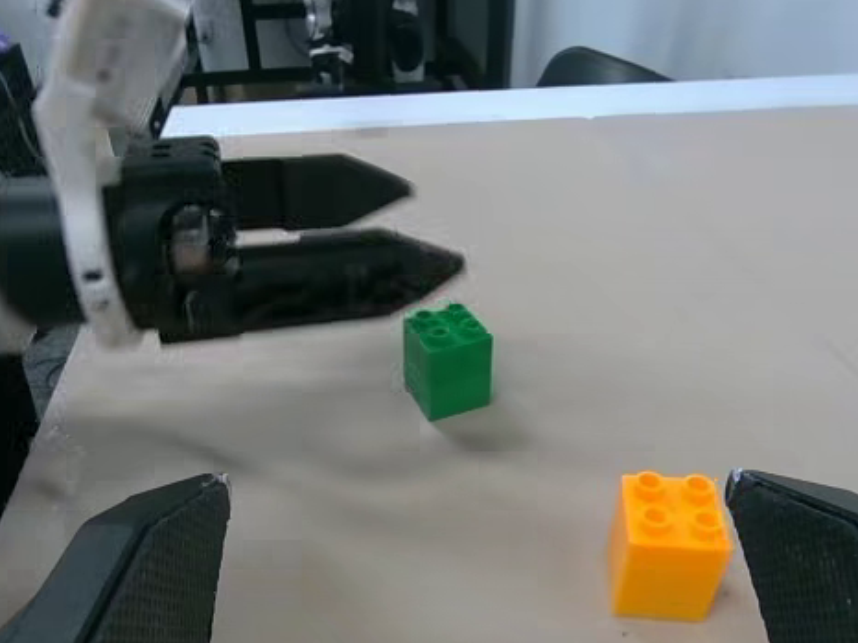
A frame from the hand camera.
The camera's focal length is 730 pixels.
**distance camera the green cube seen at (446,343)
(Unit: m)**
0.294

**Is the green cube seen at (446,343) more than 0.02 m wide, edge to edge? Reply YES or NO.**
YES.

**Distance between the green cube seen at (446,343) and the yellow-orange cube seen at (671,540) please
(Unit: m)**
0.122

